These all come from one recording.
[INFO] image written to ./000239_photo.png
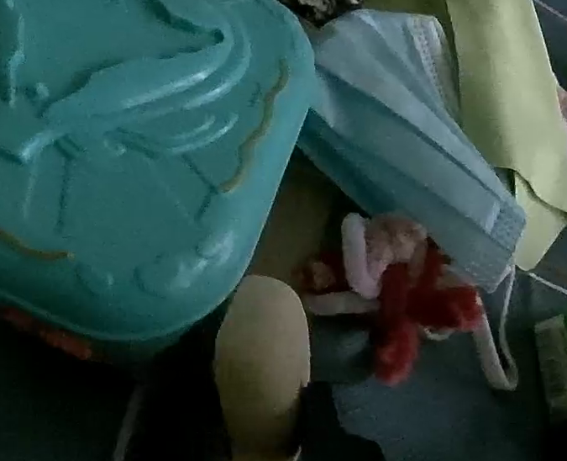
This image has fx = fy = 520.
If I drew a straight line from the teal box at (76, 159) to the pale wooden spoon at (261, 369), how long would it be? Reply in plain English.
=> A string stretched from the teal box at (76, 159) to the pale wooden spoon at (261, 369) would measure 59 mm.
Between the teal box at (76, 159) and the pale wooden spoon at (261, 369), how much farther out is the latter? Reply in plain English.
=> The distance from the camera to the pale wooden spoon at (261, 369) exceeds that to the teal box at (76, 159) by 35 mm.
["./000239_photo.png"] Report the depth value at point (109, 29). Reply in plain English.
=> From the lens, point (109, 29) is about 81 mm away.
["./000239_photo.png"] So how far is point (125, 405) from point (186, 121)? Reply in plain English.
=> Between point (125, 405) and point (186, 121), the distance is 88 mm.
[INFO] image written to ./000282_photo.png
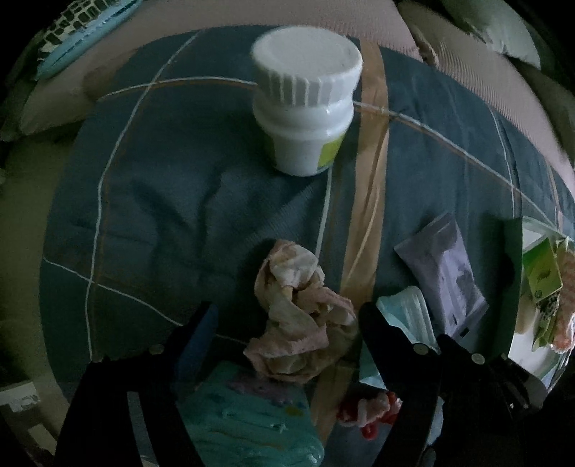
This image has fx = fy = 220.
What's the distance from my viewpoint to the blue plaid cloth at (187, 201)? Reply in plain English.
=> In camera coordinates, the blue plaid cloth at (187, 201) has a depth of 155 mm.
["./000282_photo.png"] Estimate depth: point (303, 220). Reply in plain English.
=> The z-distance from the camera to point (303, 220) is 157 mm.
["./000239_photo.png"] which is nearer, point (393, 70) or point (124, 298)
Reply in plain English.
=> Out of point (393, 70) and point (124, 298), closest to the camera is point (124, 298).
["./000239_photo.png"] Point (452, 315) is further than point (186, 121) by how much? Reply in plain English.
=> Point (452, 315) sits deeper in the scene than point (186, 121), by 71 mm.
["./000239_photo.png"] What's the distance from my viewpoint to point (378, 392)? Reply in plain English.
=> Along the camera's viewing axis, point (378, 392) is 156 mm out.
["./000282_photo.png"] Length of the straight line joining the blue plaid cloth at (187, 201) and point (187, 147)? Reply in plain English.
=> The actual distance between the blue plaid cloth at (187, 201) and point (187, 147) is close to 48 mm.
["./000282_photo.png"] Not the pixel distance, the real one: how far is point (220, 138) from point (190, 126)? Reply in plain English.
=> From point (220, 138) to point (190, 126) it is 34 mm.
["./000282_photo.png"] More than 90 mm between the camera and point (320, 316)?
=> yes
